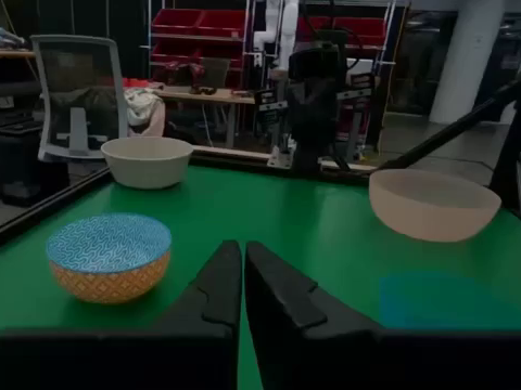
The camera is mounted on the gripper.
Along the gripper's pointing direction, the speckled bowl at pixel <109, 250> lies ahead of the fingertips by 23 centimeters.
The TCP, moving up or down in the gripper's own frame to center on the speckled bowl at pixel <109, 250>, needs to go 12 centimeters down.
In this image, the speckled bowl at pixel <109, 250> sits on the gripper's left.
